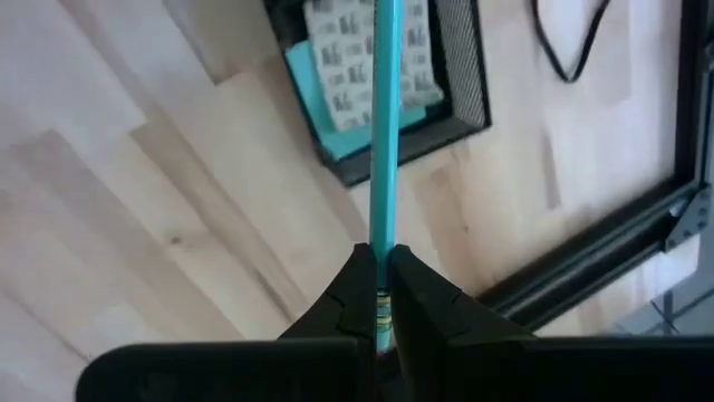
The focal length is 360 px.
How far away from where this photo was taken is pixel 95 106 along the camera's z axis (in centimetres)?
20.3

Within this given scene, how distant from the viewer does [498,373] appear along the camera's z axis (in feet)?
0.149

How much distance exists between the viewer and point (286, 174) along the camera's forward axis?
0.832 feet

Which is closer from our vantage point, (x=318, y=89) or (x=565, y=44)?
(x=318, y=89)

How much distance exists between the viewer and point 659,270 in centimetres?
43.3

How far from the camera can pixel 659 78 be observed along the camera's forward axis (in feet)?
1.065

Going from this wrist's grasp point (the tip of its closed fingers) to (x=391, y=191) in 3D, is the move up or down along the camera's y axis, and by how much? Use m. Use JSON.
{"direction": "up", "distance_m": 0.020}

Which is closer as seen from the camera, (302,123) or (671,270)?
(302,123)

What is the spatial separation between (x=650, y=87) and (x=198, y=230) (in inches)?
15.79

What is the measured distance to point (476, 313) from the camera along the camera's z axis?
67mm

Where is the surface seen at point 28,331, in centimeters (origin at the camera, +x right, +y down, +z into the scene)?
(-21.7, 8.8, 24.0)

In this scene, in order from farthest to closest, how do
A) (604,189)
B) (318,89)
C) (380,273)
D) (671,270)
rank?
(671,270) > (604,189) > (318,89) > (380,273)

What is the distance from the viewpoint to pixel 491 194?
31.7cm

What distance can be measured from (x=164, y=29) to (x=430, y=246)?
9.75 inches

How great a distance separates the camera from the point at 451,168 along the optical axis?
294mm

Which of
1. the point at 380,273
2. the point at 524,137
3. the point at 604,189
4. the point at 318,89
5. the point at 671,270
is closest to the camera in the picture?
the point at 380,273

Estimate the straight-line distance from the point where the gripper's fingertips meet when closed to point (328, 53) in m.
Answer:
0.155

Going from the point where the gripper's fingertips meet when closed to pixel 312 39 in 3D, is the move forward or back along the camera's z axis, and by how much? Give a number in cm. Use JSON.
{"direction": "forward", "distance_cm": 10.4}

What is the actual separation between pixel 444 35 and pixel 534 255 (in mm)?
241

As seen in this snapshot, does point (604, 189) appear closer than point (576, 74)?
No

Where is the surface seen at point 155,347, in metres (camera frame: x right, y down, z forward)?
(-0.019, 0.014, 0.034)

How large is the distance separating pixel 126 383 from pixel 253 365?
0.50 inches

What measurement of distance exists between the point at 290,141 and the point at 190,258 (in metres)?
0.109

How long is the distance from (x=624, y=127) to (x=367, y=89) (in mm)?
262

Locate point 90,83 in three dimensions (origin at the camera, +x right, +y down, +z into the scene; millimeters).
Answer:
(-146, -63, 198)

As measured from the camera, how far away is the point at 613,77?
30.8cm

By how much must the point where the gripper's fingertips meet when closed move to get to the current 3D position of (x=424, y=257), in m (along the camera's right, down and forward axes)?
(0.050, 0.034, 0.213)
